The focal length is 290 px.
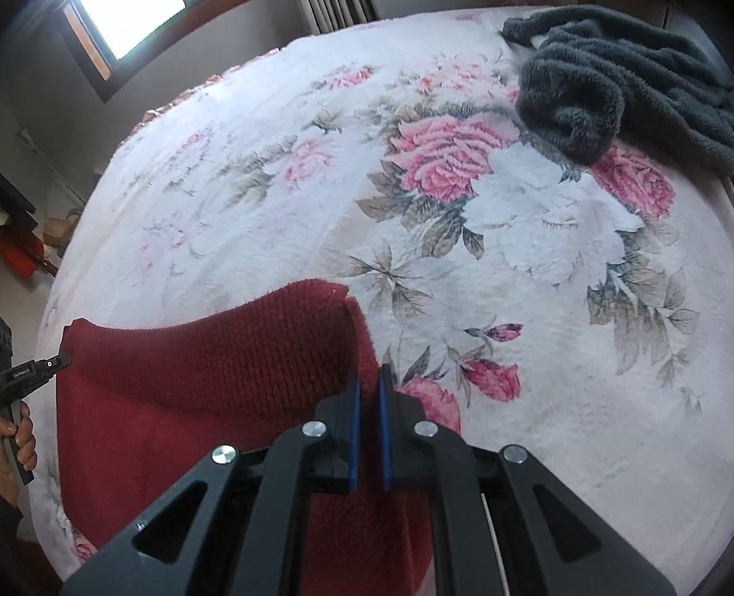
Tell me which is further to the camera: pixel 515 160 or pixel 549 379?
pixel 515 160

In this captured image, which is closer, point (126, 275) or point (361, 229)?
point (361, 229)

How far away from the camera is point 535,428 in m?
0.134

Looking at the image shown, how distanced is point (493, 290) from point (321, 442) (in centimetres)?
15.2

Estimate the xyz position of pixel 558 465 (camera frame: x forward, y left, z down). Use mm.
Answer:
(118, -111, 96)

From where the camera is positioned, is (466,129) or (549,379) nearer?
(549,379)

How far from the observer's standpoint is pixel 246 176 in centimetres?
35.4

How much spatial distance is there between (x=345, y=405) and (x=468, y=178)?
8.68 inches

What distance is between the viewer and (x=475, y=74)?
0.314 metres

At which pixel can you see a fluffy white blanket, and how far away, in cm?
(532, 220), 19.2 cm

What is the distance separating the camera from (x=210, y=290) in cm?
27.1

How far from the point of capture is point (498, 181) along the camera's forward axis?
0.218 m

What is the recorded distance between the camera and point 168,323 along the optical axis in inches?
10.69

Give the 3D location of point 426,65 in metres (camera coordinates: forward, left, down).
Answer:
(0.360, -0.099, -0.391)

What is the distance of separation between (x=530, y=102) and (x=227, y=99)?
0.704 meters

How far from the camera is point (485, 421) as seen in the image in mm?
146

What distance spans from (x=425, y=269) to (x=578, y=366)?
12.6 centimetres

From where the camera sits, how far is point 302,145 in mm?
341
